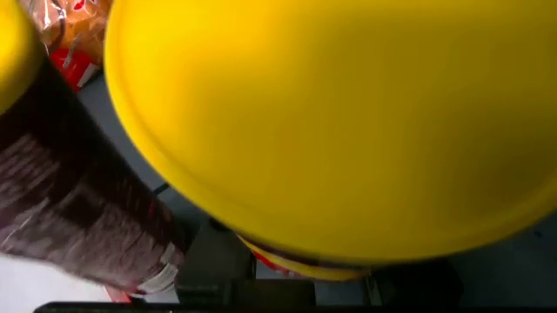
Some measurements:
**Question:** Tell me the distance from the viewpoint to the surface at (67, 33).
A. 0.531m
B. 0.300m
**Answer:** B.

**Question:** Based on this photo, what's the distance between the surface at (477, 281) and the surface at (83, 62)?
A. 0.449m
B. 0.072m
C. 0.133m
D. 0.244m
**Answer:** A.

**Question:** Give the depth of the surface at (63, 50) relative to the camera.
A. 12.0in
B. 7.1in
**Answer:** A.

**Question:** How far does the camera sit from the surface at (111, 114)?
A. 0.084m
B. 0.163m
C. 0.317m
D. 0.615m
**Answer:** C.

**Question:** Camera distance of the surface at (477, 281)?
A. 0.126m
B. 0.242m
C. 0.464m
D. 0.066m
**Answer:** B.

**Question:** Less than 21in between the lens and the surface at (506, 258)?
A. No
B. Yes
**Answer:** B.

